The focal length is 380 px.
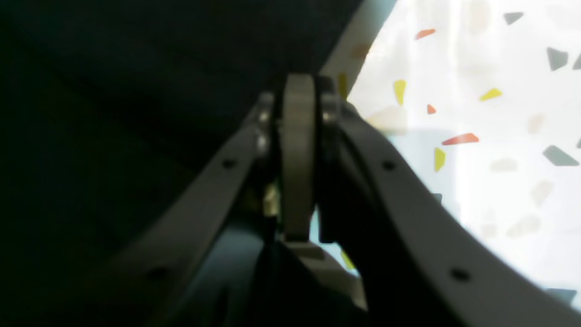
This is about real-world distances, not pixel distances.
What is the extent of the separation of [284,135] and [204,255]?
42 millimetres

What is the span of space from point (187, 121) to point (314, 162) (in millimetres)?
74

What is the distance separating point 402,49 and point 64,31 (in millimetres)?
139

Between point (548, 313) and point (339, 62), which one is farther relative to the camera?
point (339, 62)

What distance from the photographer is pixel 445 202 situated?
0.153 meters

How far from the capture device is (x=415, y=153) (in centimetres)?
15.1

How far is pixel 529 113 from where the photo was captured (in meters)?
0.138

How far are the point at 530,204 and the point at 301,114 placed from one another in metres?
0.107

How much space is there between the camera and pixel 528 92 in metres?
0.136

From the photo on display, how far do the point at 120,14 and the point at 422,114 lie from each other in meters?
0.128

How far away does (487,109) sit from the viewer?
141 mm

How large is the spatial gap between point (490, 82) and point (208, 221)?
4.73 inches

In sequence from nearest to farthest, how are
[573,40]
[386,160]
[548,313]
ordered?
[548,313]
[386,160]
[573,40]

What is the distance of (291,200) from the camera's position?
0.324 feet

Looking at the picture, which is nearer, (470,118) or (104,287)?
(104,287)

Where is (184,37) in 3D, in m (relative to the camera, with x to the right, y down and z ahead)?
(-0.041, -0.050, 0.148)

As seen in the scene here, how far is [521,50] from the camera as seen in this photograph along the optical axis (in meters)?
0.133

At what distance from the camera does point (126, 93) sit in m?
0.158

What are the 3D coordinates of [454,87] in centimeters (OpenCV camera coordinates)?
(6.3, -2.9, 14.2)

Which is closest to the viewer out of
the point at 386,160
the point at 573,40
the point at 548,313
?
the point at 548,313

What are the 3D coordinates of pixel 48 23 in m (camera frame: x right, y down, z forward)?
(-0.102, -0.059, 0.160)

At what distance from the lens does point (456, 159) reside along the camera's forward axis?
5.82 inches

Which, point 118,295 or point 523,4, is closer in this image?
point 118,295
